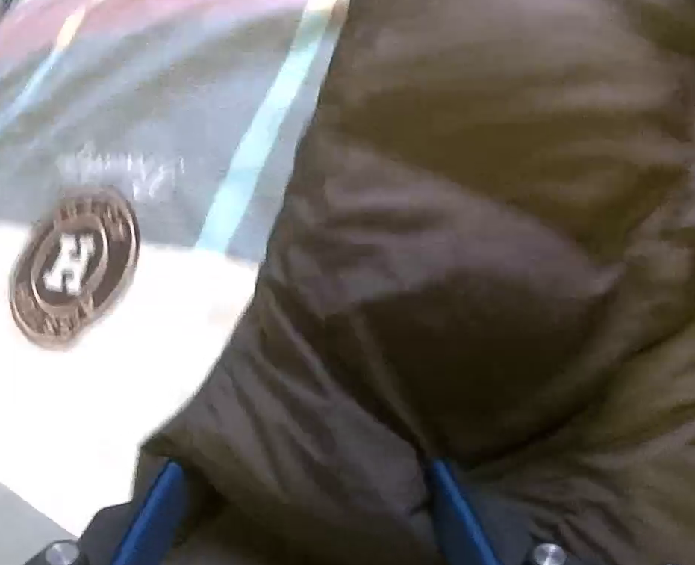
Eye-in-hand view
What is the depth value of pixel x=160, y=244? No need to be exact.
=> 19 centimetres
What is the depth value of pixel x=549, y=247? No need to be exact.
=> 11 centimetres
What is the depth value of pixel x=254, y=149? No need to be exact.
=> 20 centimetres
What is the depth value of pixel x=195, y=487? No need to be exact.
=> 11 centimetres
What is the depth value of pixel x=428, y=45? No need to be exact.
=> 13 centimetres
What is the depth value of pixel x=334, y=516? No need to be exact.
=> 10 centimetres
